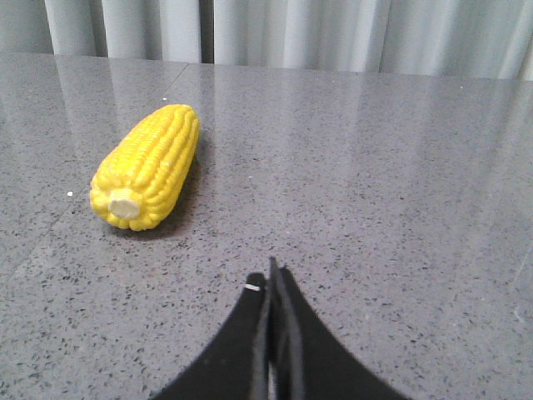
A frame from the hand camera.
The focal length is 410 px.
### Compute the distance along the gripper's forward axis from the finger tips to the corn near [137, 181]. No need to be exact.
Roughly 12 cm.

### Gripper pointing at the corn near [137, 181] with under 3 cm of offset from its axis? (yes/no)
No.

